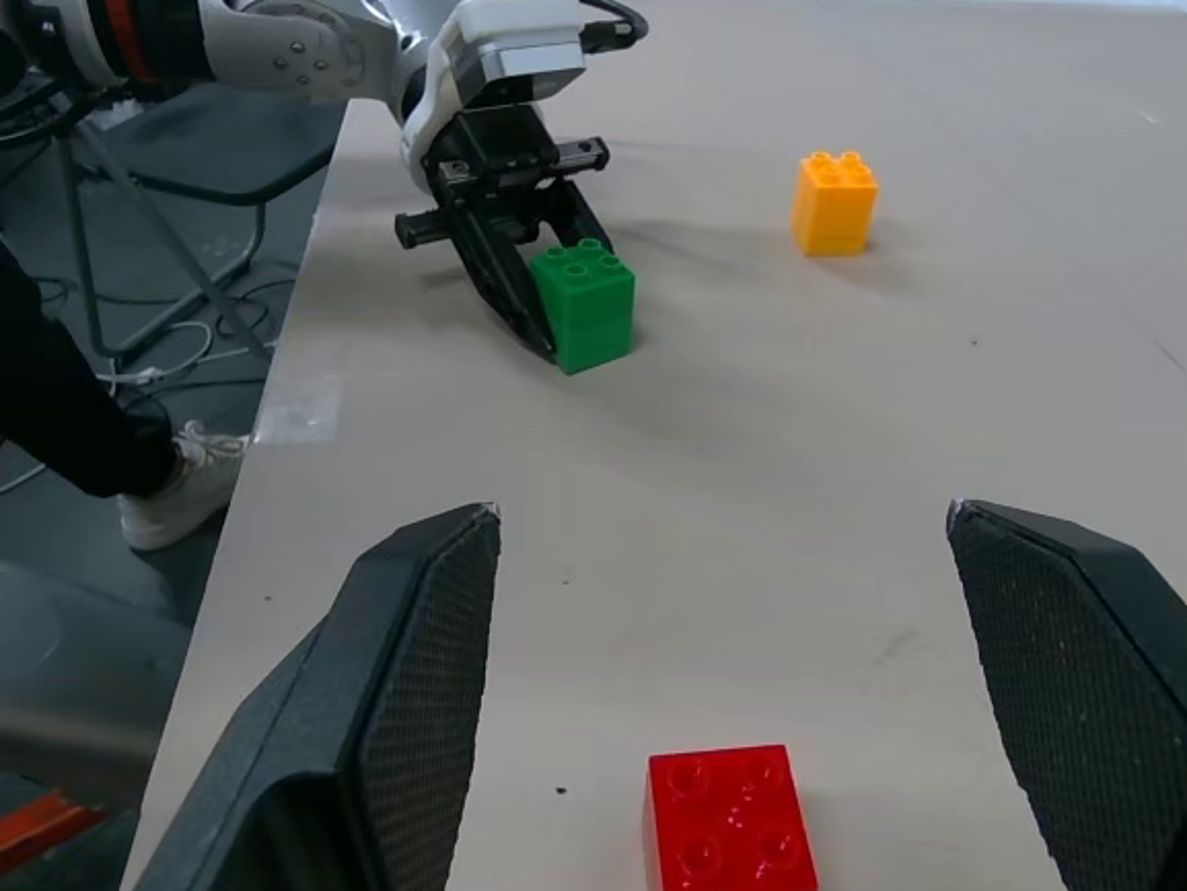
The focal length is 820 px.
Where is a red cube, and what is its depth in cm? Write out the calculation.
Pixel: (729, 840)
Endpoints: (646, 839), (809, 839)
Apparent size = 809 - 646 = 163 px
Physical size: about 3.3 cm
Distance from the camera = focal length * physical size / apparent size = 820 * 3.3 / 163 = 16.6 cm
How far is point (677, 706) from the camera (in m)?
0.22
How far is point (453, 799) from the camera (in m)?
0.08
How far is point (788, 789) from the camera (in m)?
0.17
